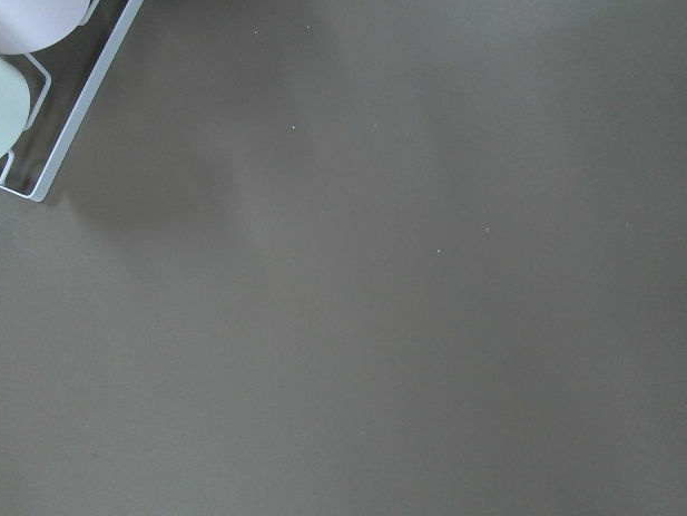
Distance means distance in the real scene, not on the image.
the point at 376,363 ↔ the point at 519,173 distance:
6.8 inches
depth at the point at 461,274:
14.6 inches
the point at 519,173 camera range:
14.9 inches
the point at 298,61 depth from viewpoint:
14.9 inches
the point at 126,340 depth:
14.0 inches
